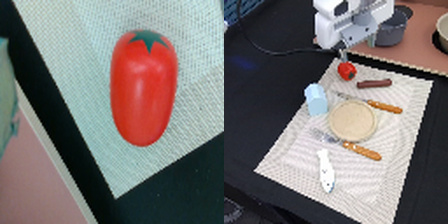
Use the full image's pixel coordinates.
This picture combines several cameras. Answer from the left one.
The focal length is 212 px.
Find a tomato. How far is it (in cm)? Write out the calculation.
Position in the image: (144, 86)
Edge pixels: (111, 88), (175, 88)
Size in pixels = 175 - 111 = 64 px
Actual size ~ 4.2 cm
Distance from the camera = focal length * actual size / size in pixels = 212 * 4.2 / 64 = 13.9 cm
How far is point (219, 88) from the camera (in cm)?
17.6
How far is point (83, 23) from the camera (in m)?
0.17
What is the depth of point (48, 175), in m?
0.17
